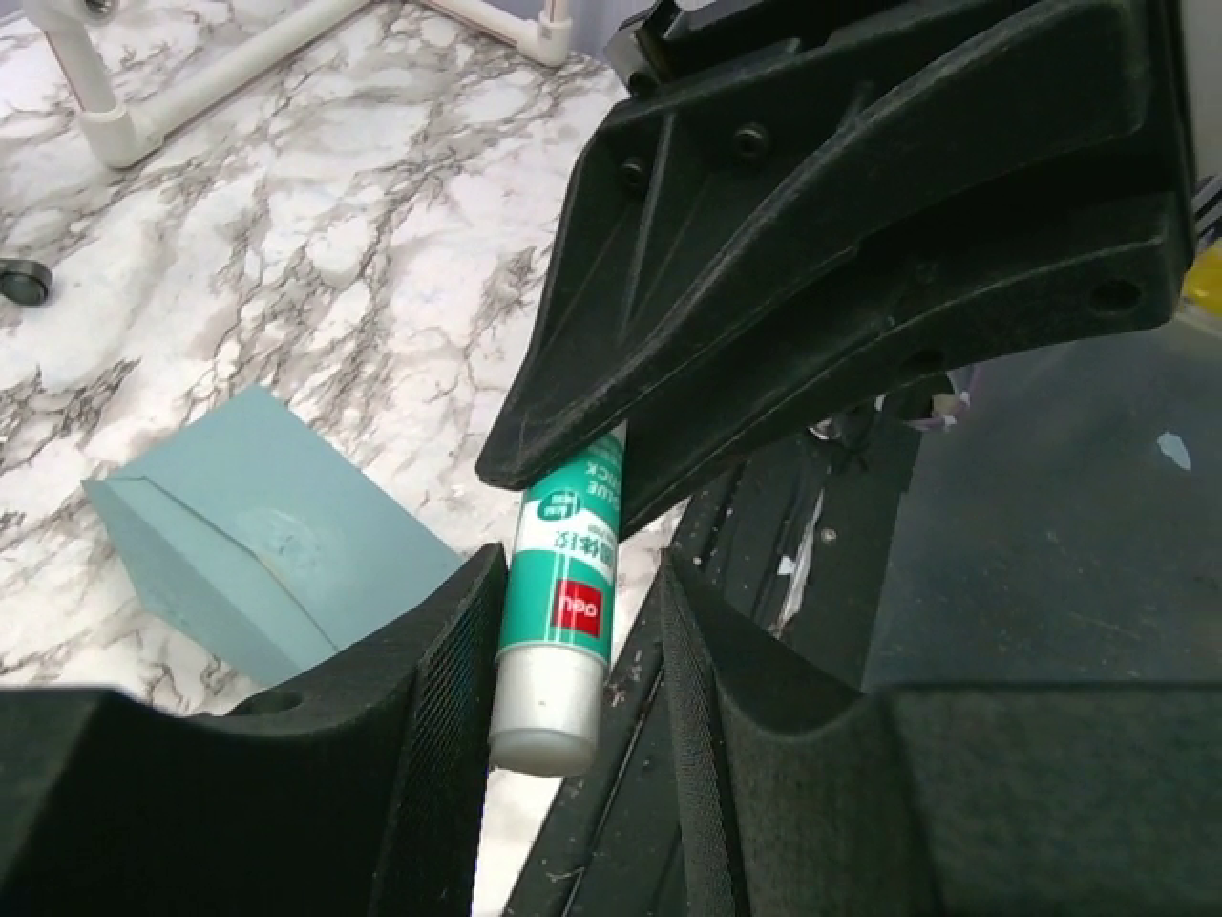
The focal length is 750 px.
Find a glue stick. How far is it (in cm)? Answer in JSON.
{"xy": [554, 658], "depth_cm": 11.6}
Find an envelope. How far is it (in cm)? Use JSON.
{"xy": [256, 543], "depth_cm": 45.3}
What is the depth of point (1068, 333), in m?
0.135
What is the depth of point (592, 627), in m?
0.122
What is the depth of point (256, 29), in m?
0.705
